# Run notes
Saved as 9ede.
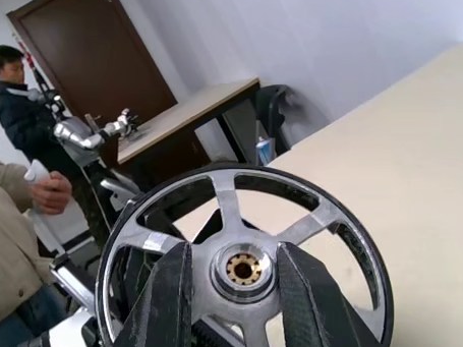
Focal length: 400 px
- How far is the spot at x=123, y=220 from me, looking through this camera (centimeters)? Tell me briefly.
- The camera depth at the spot at x=123, y=220 is 10.8 centimeters.
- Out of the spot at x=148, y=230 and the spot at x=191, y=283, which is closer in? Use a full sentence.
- The nearer to the camera, of the spot at x=148, y=230 and the spot at x=191, y=283, is the spot at x=191, y=283.
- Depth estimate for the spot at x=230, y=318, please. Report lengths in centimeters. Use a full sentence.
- The estimated depth of the spot at x=230, y=318 from the camera is 9.5 centimeters.
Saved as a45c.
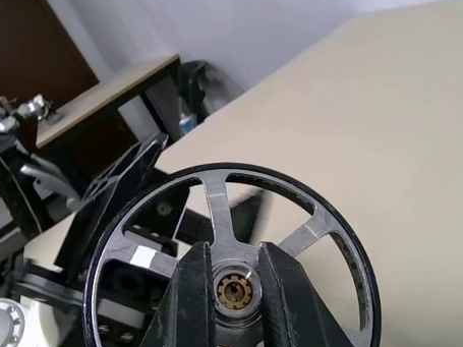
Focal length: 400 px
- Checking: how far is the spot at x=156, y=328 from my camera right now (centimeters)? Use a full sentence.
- The camera's distance to the spot at x=156, y=328 comes out to 6.8 centimeters.
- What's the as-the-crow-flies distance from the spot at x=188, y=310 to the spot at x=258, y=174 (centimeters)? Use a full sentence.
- The spot at x=188, y=310 and the spot at x=258, y=174 are 5.1 centimeters apart.
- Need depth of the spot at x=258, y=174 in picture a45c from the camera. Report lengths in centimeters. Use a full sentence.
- The spot at x=258, y=174 in picture a45c is at a depth of 11.2 centimeters.
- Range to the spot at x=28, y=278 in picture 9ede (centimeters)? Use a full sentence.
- From the look of it, the spot at x=28, y=278 in picture 9ede is 65.5 centimeters from the camera.
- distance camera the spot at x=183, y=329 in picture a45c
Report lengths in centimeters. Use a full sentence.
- Along the camera's viewing axis, the spot at x=183, y=329 in picture a45c is 6.6 centimeters out.
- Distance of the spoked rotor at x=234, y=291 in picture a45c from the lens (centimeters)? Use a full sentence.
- The spoked rotor at x=234, y=291 in picture a45c has a depth from the camera of 9.2 centimeters.
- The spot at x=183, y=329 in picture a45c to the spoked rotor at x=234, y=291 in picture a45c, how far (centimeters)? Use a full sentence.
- Taking depth into account, the spot at x=183, y=329 in picture a45c and the spoked rotor at x=234, y=291 in picture a45c are 2.7 centimeters apart.
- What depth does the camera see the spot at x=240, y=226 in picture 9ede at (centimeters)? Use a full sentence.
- The camera depth at the spot at x=240, y=226 in picture 9ede is 10.7 centimeters.
